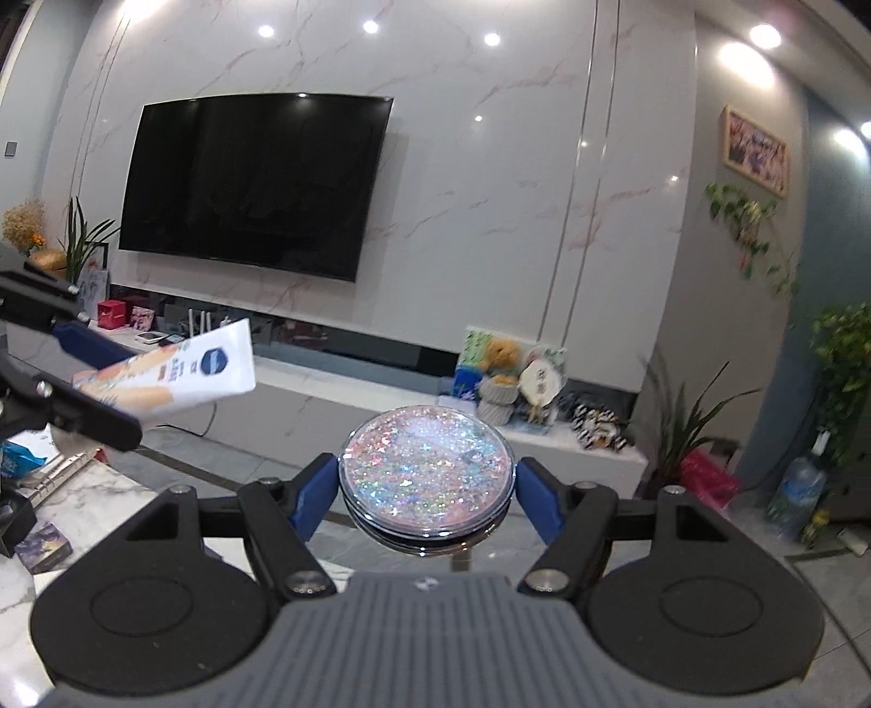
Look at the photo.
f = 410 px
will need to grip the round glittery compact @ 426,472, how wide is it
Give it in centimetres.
roughly 6.3 centimetres
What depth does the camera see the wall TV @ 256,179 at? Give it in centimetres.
The camera is 131.2 centimetres from the wall TV @ 256,179.
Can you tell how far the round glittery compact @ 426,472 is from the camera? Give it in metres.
Roughly 0.142 metres from the viewpoint.
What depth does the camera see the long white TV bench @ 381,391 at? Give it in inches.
60.4 inches.
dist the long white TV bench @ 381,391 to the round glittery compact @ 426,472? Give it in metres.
Somewhere around 1.403 metres.
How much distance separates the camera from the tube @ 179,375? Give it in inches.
Depth: 5.8 inches.
